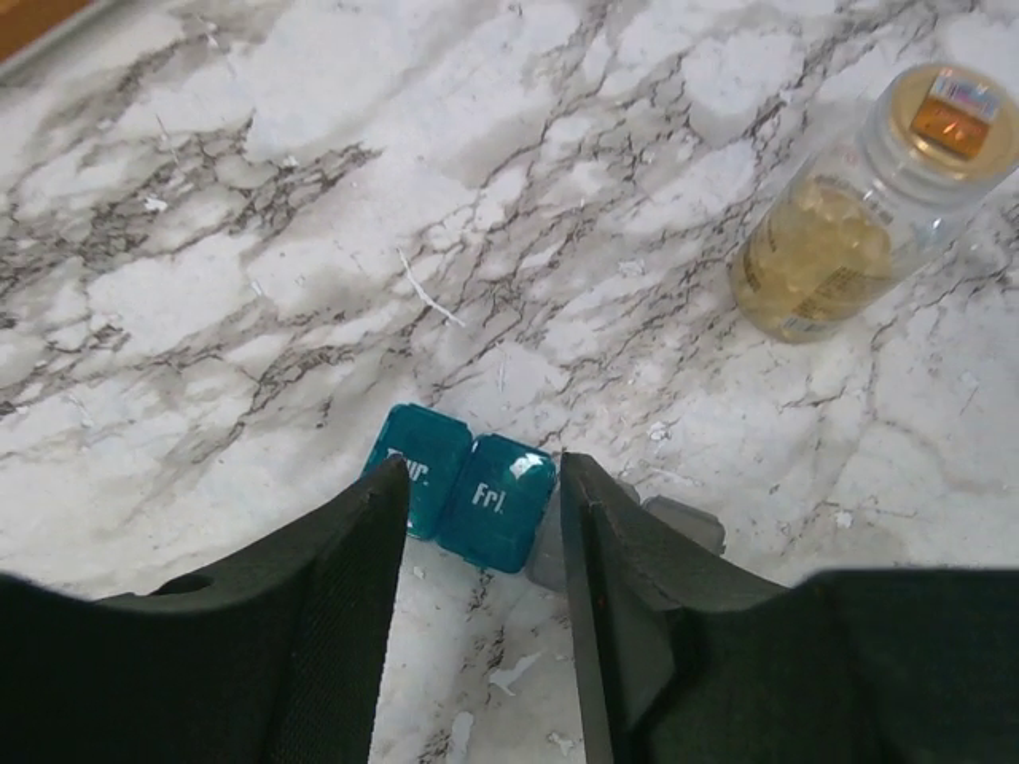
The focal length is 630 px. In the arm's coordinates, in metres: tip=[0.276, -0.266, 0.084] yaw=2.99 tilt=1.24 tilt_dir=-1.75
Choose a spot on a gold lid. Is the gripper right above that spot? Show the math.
Gold lid: pixel (981, 152)
Spot straight below the gripper: (482, 505)
Gap right in the image ≈ 0.129 m
Gap up in the image ≈ 0.077 m
Image right, in the arm's axes = (cos(yaw), sin(yaw)) = (cos(2.99), sin(2.99)) = (-0.989, 0.151)
Image up, in the arm's axes = (-sin(yaw), cos(yaw)) = (-0.151, -0.989)
Move = gap right · image right + gap up · image up = 0.129 · (-0.989, 0.151) + 0.077 · (-0.151, -0.989) = (-0.139, -0.057) m
Goal = tip + move = (0.276, -0.266) + (-0.139, -0.057) = (0.137, -0.323) m
Distance to move = √((-0.139)² + (-0.057)²) = 0.150 m
Lined up (within 0.02 m)? 0.150 ≥ 0.02, so no
